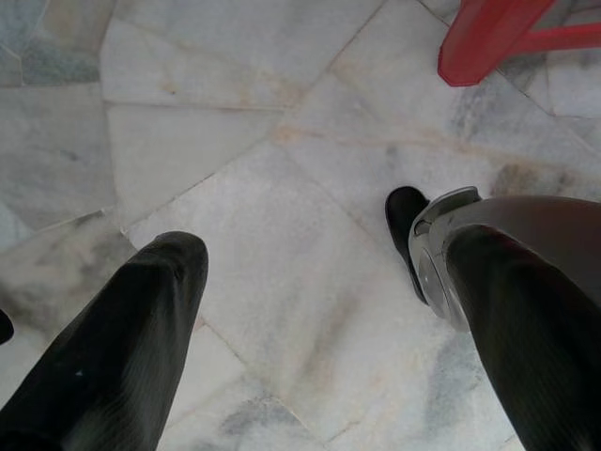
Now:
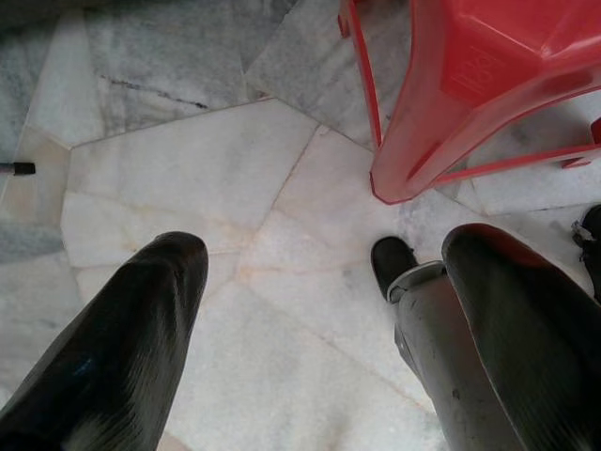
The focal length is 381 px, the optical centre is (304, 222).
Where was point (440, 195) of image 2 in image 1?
[510, 86]
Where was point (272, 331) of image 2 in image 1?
[300, 199]
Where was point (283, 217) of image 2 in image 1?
[336, 81]
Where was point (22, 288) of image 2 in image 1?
[49, 115]
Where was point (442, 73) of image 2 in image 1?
out of view
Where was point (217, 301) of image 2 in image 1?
[249, 158]
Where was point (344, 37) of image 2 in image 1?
out of view
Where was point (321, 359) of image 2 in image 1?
[345, 236]
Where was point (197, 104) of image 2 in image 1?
out of view
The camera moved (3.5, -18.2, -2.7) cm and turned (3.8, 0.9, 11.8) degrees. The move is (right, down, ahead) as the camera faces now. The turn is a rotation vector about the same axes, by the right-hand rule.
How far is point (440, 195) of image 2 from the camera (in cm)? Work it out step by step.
Same point in image 1: (510, 86)
Lens distortion: small
Without the rotation = (510, 86) rotated by (-3.8, -0.9, -11.8) degrees = (469, 78)
Parallax in y = 78 - 195 = -117 px
Pixels from centre = 78 - 222 = -144 px
Depth = (focal length * move down - pixels from centre * move ahead) / parallax = (381 * (-18.2) - (-144) * (-2.7)) / (-117) = (-6934.2 - 388.8) / (-117) = -7323 / (-117) = 62.6 cm
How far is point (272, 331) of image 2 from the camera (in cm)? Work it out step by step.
Same point in image 1: (300, 199)
Lens distortion: small
Without the rotation = (300, 199) rotated by (-3.8, -0.9, -11.8) degrees = (292, 226)
Parallax in y = 226 - 331 = -105 px
Pixels from centre = 226 - 222 = 4 px
Depth = (focal length * move down - pixels from centre * move ahead) / parallax = (381 * (-18.2) - 4 * (-2.7)) / (-105) = (-6934.2 - (-10.8)) / (-105) = -6923.4 / (-105) = 65.9 cm
